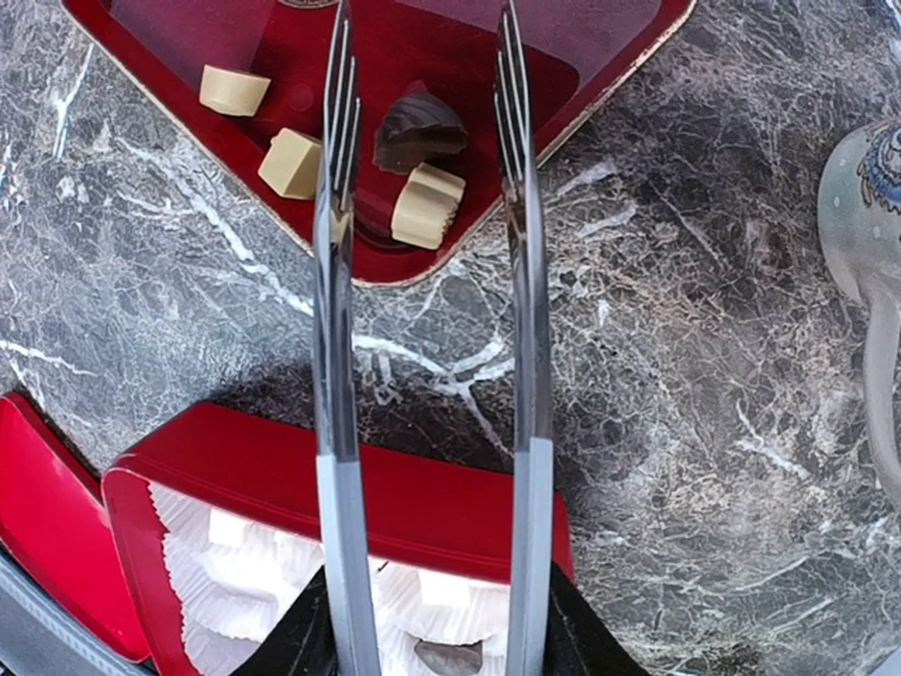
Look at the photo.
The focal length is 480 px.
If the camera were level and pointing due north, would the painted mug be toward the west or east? east
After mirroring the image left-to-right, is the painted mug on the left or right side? left
